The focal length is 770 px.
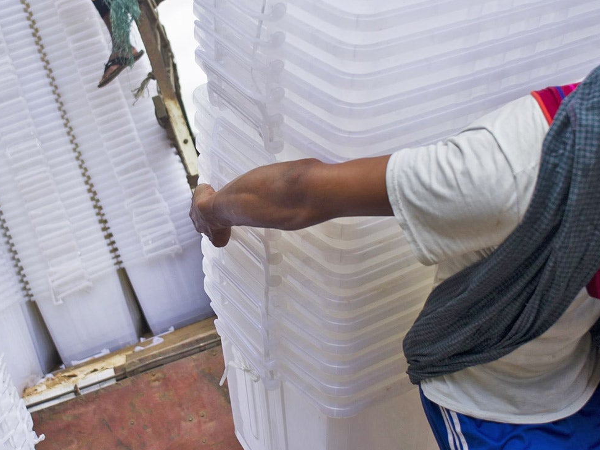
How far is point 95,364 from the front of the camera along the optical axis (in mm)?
2992

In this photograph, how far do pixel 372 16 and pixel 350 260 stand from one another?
1.43 ft

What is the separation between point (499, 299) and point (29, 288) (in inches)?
91.7

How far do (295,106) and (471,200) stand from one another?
1.26ft

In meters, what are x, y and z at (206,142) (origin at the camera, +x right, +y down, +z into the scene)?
(-0.22, -0.19, 1.76)

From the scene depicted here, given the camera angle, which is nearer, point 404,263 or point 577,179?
point 577,179

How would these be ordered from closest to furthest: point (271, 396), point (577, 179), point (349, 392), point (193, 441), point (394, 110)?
point (577, 179)
point (394, 110)
point (349, 392)
point (271, 396)
point (193, 441)

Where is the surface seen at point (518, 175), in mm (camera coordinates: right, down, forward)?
(305, -71, 1101)

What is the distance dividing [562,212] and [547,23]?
1.51 feet

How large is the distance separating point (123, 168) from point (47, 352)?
2.81 feet

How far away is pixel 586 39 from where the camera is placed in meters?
1.49

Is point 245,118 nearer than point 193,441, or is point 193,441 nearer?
point 245,118

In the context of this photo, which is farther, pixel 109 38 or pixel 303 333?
pixel 109 38

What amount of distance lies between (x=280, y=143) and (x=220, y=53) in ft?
0.78

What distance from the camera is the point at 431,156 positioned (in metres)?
1.10

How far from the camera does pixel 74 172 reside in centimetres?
301

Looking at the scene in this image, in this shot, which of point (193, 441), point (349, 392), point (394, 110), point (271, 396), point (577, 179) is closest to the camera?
point (577, 179)

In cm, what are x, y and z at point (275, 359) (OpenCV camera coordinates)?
(-5, 28, 166)

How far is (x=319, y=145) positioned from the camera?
133 centimetres

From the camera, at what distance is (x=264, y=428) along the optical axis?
1900 mm

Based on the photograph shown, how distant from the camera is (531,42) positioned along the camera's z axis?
139 cm

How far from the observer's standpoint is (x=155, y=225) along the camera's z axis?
303 cm

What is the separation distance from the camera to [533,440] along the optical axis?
4.43 feet
